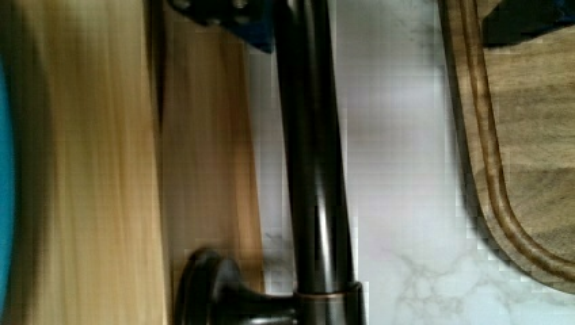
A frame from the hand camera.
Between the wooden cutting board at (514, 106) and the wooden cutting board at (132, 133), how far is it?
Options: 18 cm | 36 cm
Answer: 18 cm
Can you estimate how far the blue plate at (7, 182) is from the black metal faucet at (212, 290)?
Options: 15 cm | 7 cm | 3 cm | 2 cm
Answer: 7 cm
